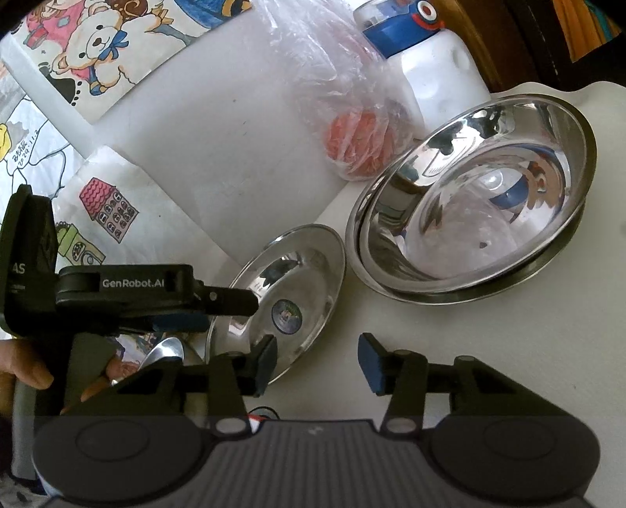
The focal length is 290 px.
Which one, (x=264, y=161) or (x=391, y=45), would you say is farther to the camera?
(x=264, y=161)

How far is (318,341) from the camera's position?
0.198 m

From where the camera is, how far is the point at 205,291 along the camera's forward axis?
0.509 ft

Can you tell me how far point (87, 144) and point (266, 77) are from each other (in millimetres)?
193

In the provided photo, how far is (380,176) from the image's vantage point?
8.78 inches

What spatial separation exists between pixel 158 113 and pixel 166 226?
0.113 metres

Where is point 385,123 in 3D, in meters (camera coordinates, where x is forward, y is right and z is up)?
(0.236, 0.063, 0.136)

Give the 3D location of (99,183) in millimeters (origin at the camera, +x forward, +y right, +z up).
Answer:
(201, -199, 81)

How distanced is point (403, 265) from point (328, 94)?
0.174 m

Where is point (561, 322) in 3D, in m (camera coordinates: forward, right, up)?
(0.097, 0.113, -0.024)

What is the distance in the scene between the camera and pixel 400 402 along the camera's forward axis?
0.066 meters

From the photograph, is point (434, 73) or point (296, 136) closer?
point (434, 73)

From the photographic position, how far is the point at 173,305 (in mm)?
134

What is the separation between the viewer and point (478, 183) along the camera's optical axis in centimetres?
16.6

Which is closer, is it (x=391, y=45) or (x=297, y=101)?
(x=391, y=45)

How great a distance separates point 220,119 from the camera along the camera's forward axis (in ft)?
0.807

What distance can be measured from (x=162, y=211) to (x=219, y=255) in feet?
0.238

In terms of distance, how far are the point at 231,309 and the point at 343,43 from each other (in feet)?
0.720

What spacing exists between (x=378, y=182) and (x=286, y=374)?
0.164 metres

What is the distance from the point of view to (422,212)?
191 millimetres

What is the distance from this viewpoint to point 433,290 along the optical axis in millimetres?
126
